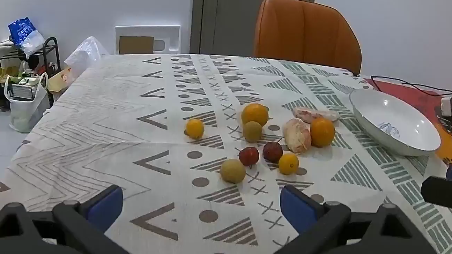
To place the yellow-green fruit at (x=233, y=171) at the white bowl at (x=384, y=116), the robot would have to move it horizontally to the right in the image.
To reach the small orange at (x=323, y=130), the large orange at (x=254, y=111) would have to move horizontally in the image, toward the right.
the yellow-green fruit at (x=233, y=171) is the destination; in depth from the camera, the white bowl at (x=384, y=116) goes closer
Sliding the yellow-green fruit at (x=233, y=171) over to the white bowl at (x=384, y=116) would move it in the image in this vertical direction: up.
Considering only the image's vertical axis, the way the yellow-green fruit at (x=233, y=171) lies from the large orange at (x=254, y=111) is down.
In this shot, the vertical image direction of the small orange at (x=323, y=130) with respect to the yellow-green fruit at (x=233, y=171) is up.
